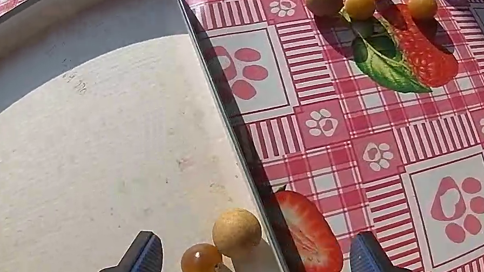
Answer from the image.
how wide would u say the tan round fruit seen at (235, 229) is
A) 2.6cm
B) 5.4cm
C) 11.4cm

A

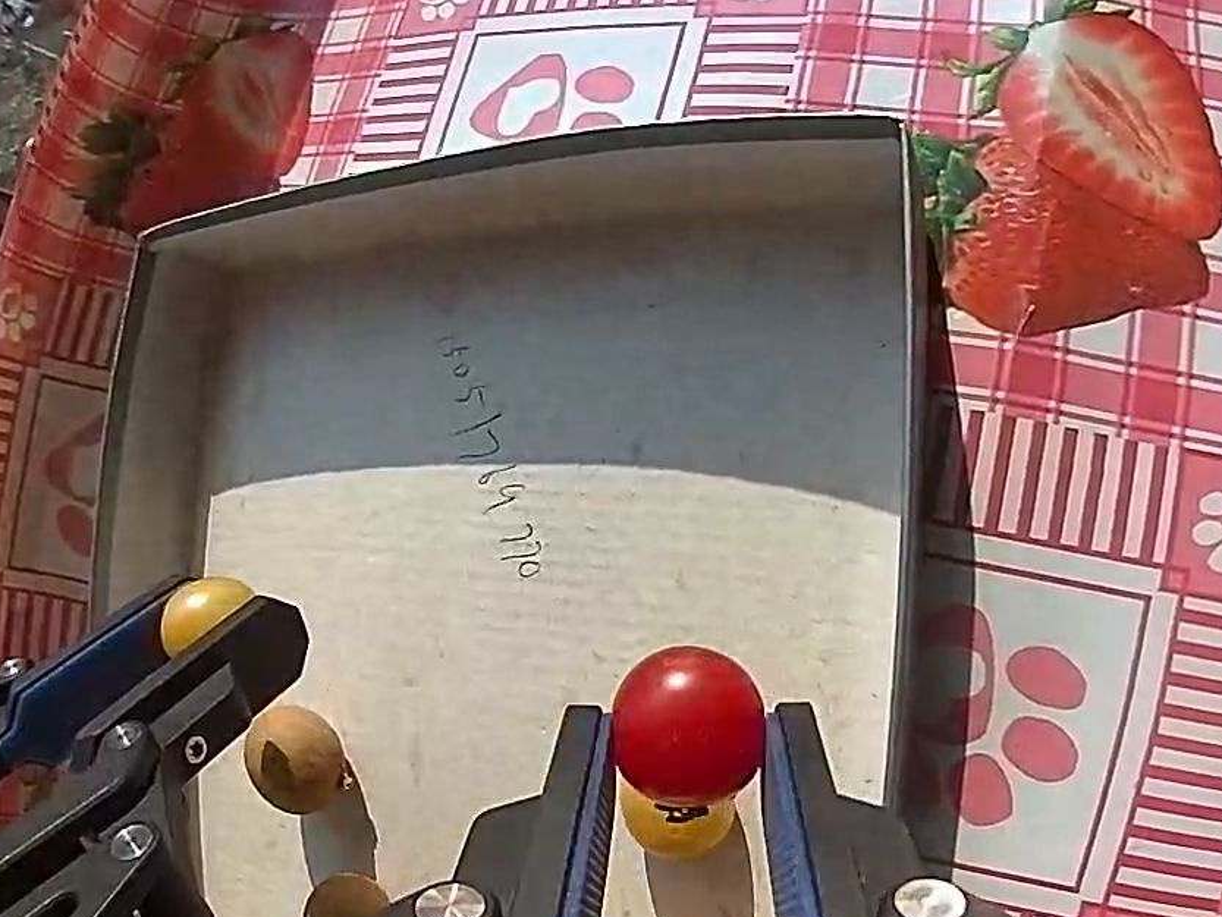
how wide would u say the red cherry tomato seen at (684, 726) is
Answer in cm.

2.0cm

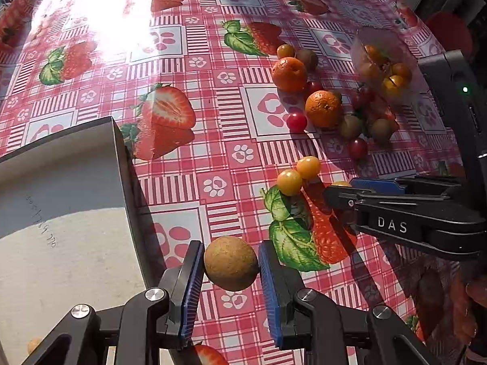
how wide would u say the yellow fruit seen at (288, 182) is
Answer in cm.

2.1cm

